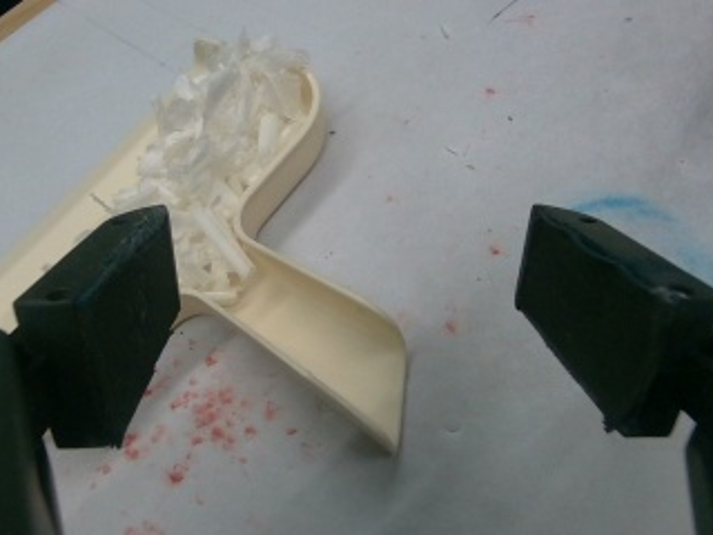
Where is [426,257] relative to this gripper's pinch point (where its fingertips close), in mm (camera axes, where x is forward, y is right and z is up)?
(52, 25, -1)

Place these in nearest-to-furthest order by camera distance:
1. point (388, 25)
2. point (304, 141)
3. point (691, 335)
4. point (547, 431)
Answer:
1. point (691, 335)
2. point (547, 431)
3. point (304, 141)
4. point (388, 25)

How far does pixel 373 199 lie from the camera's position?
0.18 meters

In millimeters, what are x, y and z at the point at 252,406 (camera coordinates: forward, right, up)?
(146, -32, -43)

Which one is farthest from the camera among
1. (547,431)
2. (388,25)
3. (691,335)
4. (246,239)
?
(388,25)

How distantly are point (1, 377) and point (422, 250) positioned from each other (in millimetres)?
123

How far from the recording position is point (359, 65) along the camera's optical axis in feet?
0.71

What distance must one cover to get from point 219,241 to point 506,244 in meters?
0.09

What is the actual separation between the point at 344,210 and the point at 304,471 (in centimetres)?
8.9

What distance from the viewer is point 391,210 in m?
0.17

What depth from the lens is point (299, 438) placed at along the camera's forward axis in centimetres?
13.9

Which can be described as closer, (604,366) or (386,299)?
(604,366)

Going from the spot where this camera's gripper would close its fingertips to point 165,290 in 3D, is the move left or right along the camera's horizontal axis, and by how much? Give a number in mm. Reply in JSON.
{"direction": "left", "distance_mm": 38}

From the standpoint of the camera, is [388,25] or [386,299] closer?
[386,299]

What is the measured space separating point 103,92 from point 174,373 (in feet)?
0.59

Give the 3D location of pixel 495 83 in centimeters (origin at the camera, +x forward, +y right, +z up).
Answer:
(19.2, 5.4, 7.2)

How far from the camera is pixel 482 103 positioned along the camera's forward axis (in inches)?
7.42

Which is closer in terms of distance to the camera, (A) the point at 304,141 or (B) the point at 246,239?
(B) the point at 246,239

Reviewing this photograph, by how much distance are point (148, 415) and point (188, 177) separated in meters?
0.08

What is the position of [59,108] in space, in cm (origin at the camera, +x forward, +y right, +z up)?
(25.6, -16.5, 8.9)

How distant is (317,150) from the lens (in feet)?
0.61

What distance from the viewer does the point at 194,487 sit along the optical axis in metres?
0.14

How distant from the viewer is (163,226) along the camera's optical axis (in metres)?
0.10

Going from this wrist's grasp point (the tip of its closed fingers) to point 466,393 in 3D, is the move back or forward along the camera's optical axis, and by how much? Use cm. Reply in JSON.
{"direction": "forward", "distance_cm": 2.8}

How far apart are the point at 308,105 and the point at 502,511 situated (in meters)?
0.15

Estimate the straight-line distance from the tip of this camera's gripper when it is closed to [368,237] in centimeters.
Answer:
6.2

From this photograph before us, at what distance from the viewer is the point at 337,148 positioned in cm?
19.4
